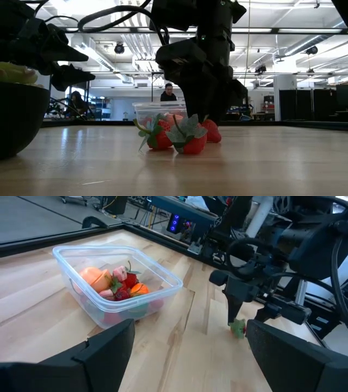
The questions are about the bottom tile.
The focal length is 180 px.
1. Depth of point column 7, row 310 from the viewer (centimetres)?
around 24.4 cm
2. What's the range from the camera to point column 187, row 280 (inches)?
around 20.4 in
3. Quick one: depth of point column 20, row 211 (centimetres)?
around 217.3 cm
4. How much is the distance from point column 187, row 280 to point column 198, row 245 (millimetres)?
around 310 mm
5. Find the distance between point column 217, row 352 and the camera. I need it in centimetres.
around 31.3 cm
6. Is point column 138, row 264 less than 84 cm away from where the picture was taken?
yes
